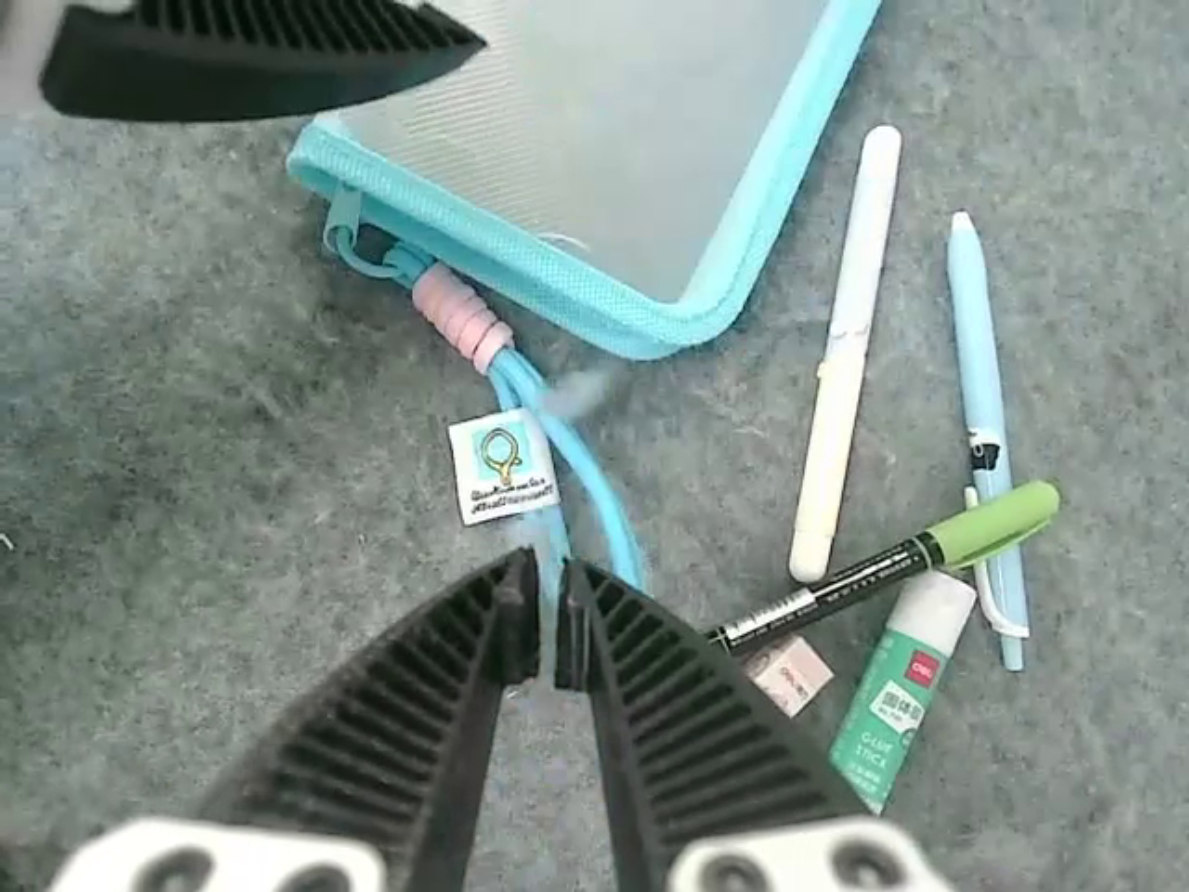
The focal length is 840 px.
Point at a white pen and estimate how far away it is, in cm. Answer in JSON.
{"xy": [848, 352], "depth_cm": 25.7}
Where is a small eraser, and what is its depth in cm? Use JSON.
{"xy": [792, 673], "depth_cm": 24.3}
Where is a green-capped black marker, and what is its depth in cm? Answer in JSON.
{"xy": [892, 558], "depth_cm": 25.3}
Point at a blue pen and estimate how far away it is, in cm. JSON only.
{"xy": [981, 407], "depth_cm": 26.8}
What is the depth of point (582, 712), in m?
0.245
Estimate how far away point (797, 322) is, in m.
0.261
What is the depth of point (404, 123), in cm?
24.4
